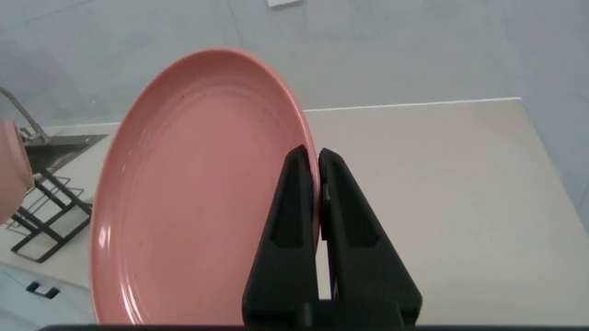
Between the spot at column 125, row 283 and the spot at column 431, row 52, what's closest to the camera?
spot at column 125, row 283
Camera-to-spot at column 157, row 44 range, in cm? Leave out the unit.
86.6
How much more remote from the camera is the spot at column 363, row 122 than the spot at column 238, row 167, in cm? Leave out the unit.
53.9
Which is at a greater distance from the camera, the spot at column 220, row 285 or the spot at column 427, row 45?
spot at column 427, row 45
